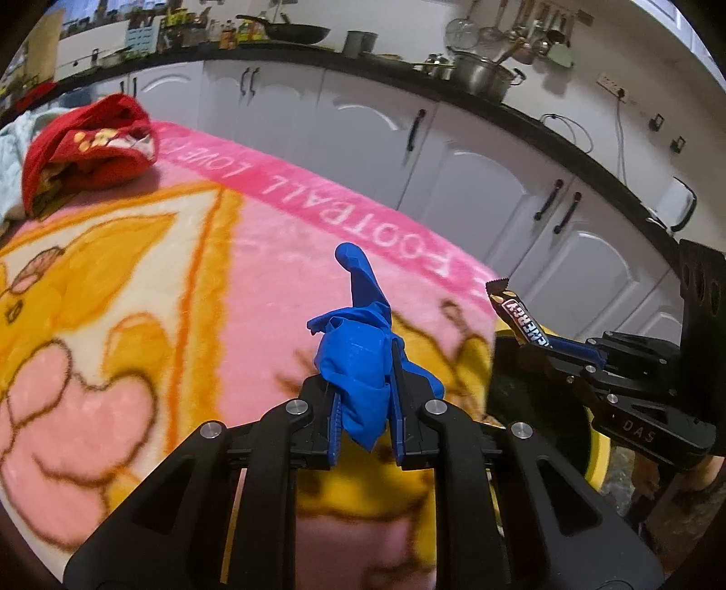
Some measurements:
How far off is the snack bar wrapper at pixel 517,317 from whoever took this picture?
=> about 15.4 cm
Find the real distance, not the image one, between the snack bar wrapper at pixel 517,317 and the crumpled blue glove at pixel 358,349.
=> about 11.6 cm
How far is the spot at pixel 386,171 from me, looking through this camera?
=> about 77.9 cm
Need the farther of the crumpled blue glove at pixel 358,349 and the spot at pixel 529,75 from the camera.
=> the spot at pixel 529,75
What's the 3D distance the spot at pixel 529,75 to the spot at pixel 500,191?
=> about 71.2 cm
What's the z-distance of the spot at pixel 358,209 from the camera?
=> about 31.6 cm
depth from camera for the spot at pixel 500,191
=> about 62.5 cm
